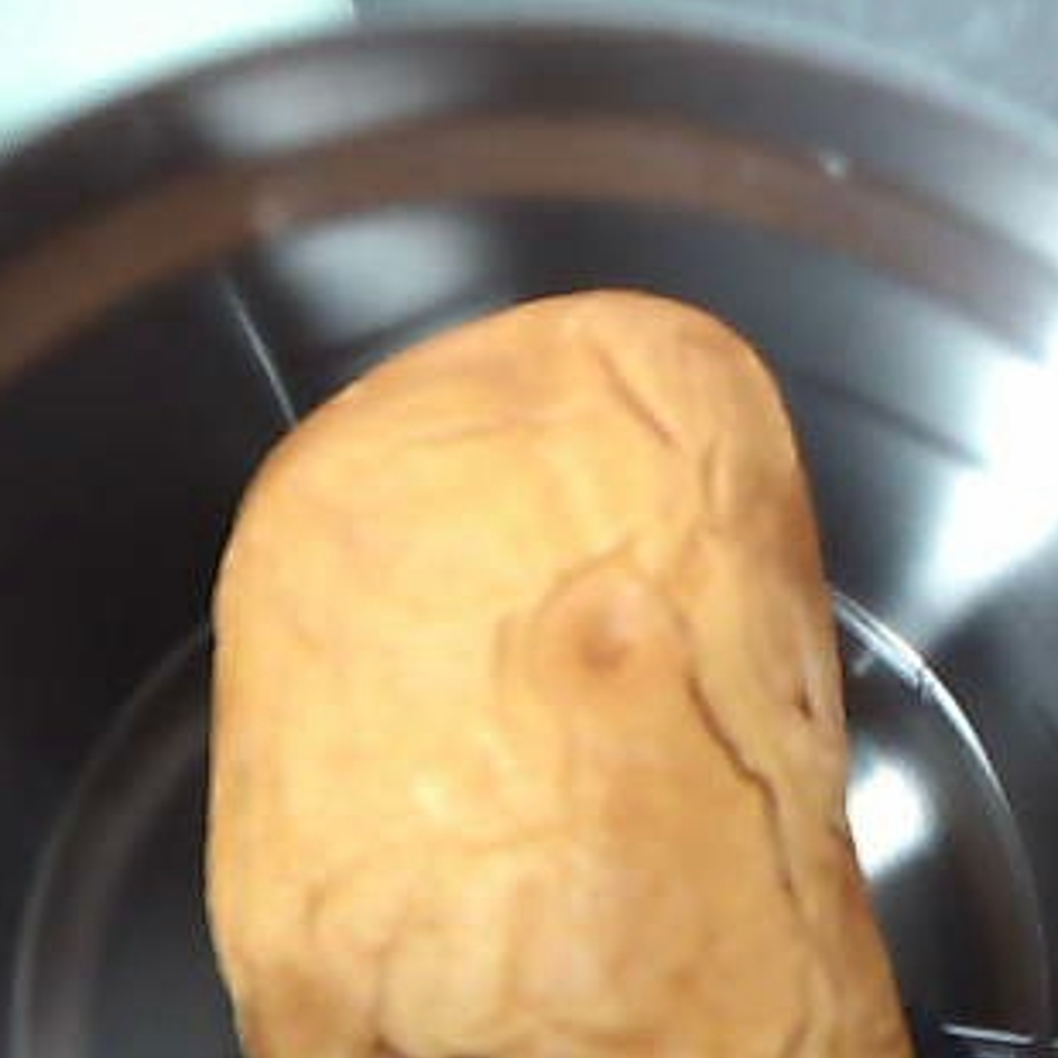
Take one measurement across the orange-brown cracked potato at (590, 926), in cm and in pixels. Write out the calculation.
Physical size ~ 4.3 cm
Endpoints: (232, 991), (862, 877)
Size in pixels = sqrt((862 - 232)**2 + (991 - 877)**2) = 640 px
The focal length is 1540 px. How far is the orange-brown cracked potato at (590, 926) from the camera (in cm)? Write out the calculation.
Depth = focal length * physical size / size in pixels = 1540 * 4.3 / 640 = 10.3 cm
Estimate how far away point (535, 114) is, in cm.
13.1
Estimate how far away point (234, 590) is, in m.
0.115
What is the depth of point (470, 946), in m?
0.097
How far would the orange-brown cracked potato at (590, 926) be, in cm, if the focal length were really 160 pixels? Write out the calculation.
Depth = focal length * physical size / size in pixels = 160 * 4.3 / 640 = 1.1 cm
